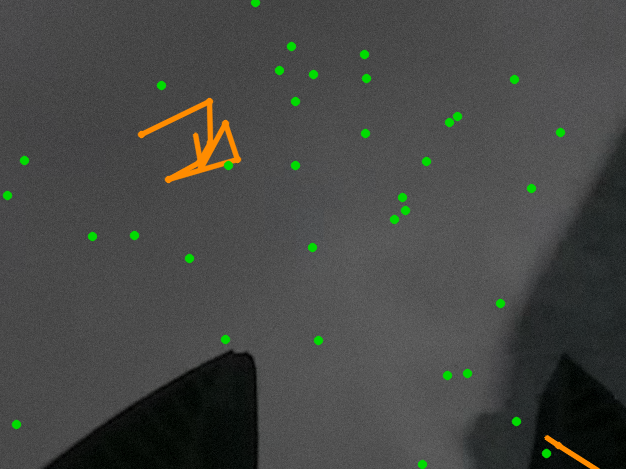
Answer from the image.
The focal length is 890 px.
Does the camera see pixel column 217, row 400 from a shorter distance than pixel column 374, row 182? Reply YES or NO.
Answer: YES.
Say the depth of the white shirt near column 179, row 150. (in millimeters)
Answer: 200 millimetres or so.
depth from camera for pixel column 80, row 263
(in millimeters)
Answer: It's 197 millimetres away.
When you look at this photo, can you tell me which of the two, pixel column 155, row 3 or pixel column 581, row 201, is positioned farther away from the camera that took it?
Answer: Pixel column 581, row 201 lies farther out.
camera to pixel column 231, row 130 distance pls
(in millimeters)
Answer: It's roughly 203 millimetres from the lens.
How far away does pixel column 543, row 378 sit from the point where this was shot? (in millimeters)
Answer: About 232 millimetres from the camera.
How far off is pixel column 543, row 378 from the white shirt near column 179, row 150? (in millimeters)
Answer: Around 110 millimetres.
